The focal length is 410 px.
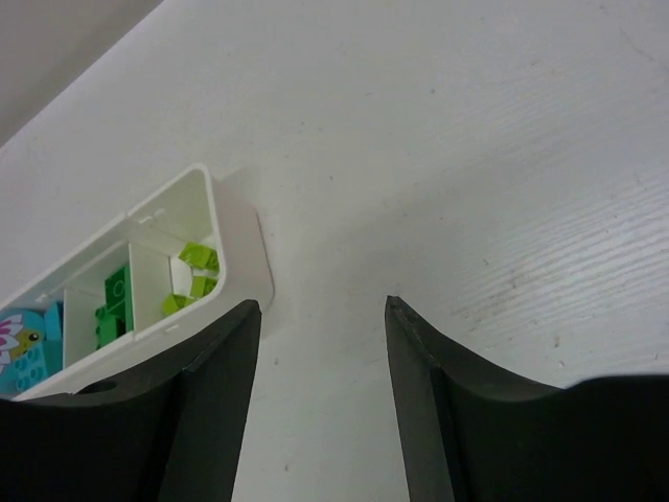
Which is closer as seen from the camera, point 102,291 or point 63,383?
point 63,383

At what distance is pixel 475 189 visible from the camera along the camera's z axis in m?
0.236

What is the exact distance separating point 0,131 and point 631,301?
2.677 feet

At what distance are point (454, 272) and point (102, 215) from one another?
0.370 meters

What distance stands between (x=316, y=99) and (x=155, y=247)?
0.173m

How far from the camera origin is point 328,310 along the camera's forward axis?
0.263 meters

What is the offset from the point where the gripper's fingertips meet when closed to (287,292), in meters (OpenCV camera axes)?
(-0.028, 0.007, 0.133)

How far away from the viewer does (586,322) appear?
19.2 cm

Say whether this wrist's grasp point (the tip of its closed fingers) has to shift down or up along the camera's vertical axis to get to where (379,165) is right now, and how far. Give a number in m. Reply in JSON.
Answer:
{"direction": "up", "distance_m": 0.077}

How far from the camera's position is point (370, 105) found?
0.290 m

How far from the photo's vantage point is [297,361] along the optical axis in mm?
264

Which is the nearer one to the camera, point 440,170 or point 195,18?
point 440,170

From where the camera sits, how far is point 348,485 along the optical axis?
8.92 inches

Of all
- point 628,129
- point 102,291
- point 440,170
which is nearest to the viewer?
point 628,129

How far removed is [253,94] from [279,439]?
0.276 meters

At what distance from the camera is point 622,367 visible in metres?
0.181

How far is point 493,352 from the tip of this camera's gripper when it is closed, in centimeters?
10.8

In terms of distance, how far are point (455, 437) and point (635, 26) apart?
0.255 m

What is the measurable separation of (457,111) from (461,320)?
12.9 cm

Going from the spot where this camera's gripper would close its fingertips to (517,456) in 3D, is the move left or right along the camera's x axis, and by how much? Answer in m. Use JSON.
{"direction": "right", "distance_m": 0.027}

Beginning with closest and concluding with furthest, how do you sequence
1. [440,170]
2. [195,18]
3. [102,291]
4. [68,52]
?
[440,170] < [102,291] < [195,18] < [68,52]

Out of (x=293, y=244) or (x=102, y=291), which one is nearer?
(x=293, y=244)

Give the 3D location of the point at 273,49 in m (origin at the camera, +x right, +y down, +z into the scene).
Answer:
(-0.055, -0.179, 0.361)

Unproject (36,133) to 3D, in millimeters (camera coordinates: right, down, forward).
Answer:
(-424, -170, 576)

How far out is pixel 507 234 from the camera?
22.0cm

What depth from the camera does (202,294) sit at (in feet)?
0.976

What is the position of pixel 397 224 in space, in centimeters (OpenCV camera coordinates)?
(3.8, -1.8, 25.5)
